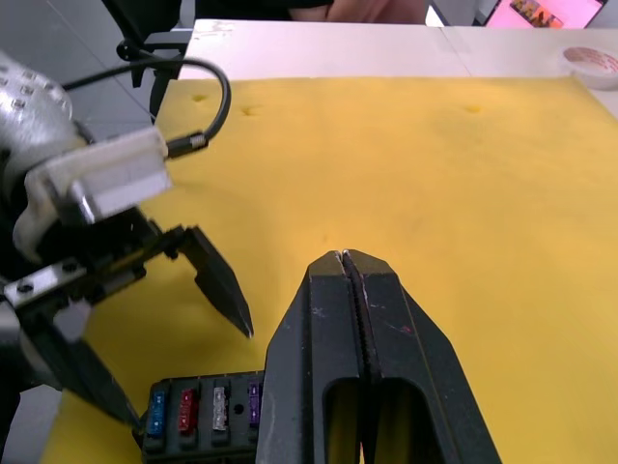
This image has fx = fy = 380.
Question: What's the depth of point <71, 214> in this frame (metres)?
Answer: About 0.147m.

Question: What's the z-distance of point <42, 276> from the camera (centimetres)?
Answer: About 17.2cm.

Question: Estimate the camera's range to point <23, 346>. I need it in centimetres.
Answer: About 16.7cm.

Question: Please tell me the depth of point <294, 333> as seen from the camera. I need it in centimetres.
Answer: About 6.7cm.

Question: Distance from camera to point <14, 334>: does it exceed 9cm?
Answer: Yes.

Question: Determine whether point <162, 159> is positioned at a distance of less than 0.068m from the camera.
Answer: No.

